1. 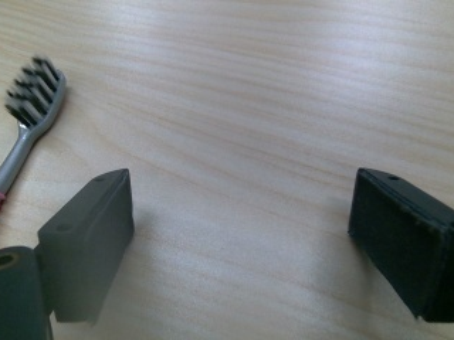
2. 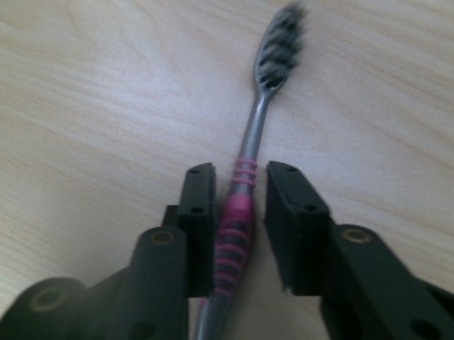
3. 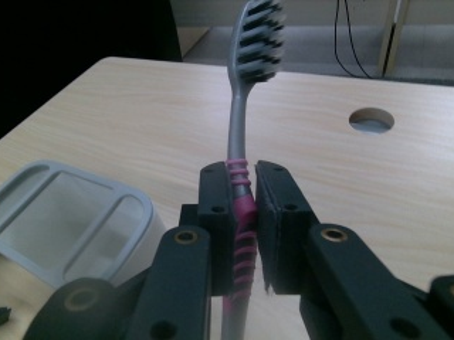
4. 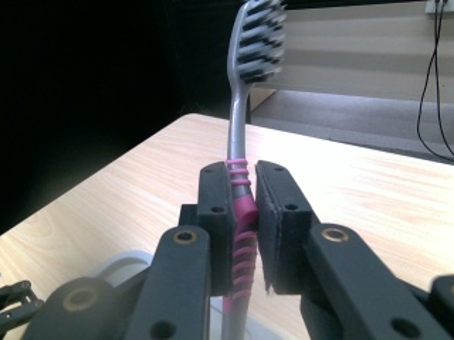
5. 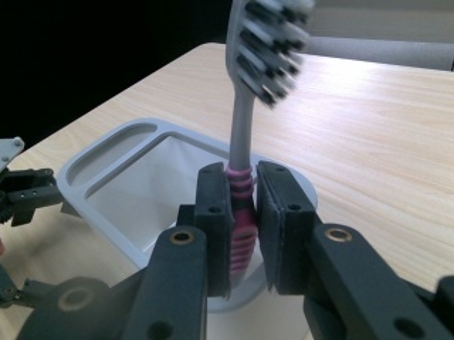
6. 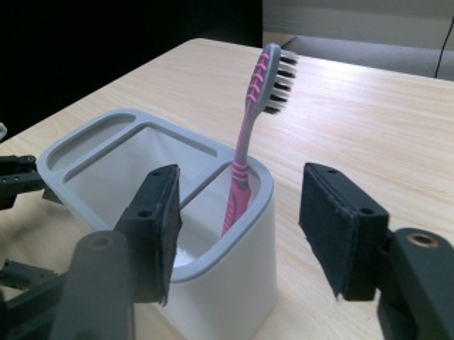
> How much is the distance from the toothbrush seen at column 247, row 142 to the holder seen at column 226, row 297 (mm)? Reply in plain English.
approx 75 mm
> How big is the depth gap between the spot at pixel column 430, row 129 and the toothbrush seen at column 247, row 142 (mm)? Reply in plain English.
179 mm farther.
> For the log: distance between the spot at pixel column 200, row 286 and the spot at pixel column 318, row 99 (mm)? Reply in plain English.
Roughly 333 mm.
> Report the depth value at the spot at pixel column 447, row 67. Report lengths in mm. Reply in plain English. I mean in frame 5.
Roughly 1277 mm from the viewpoint.
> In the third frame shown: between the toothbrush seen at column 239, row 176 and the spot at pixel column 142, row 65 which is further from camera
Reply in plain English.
Looks like the spot at pixel column 142, row 65.
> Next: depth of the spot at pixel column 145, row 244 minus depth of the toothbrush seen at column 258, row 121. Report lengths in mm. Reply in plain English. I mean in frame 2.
Approximately -50 mm.
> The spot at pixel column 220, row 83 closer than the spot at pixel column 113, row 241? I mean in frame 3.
No.
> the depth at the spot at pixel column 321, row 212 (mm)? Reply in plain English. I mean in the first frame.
Estimated at 112 mm.
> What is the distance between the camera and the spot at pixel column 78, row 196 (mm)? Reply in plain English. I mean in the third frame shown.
That's 283 mm.
